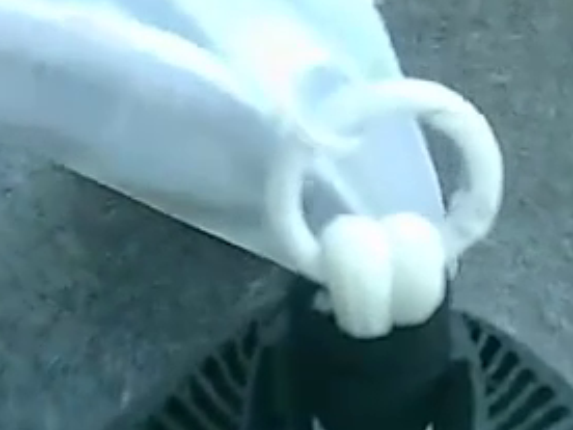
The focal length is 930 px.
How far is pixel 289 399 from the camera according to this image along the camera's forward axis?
0.379 ft

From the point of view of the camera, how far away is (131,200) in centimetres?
29.7

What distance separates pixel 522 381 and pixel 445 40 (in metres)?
0.24

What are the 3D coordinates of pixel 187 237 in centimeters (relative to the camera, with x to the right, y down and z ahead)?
(-2.9, 0.7, 29.0)

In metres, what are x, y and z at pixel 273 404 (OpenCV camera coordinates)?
(-0.001, 0.022, 0.114)

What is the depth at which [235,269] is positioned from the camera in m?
0.28

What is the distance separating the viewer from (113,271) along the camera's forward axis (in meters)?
0.28

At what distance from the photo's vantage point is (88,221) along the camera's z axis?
29.3 cm

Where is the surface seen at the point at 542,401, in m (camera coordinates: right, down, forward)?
(0.029, 0.021, 0.104)

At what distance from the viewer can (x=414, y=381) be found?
0.360 feet

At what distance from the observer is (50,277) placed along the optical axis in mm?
284

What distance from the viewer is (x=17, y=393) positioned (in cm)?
26.7

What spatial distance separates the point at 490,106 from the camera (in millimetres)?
316
